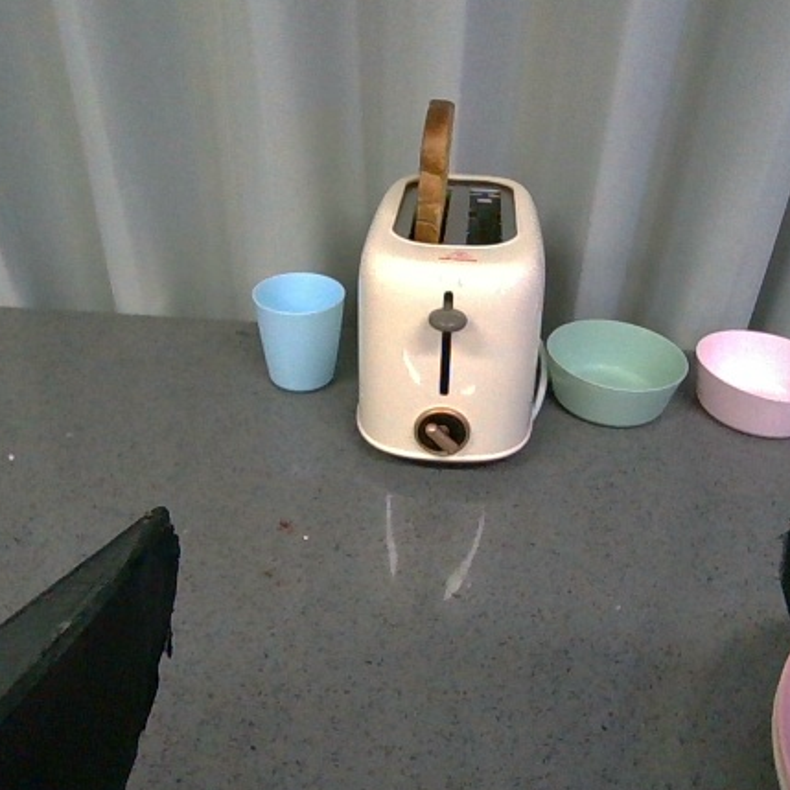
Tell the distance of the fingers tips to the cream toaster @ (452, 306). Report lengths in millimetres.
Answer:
377 millimetres
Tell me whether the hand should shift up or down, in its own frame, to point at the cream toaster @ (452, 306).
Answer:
down
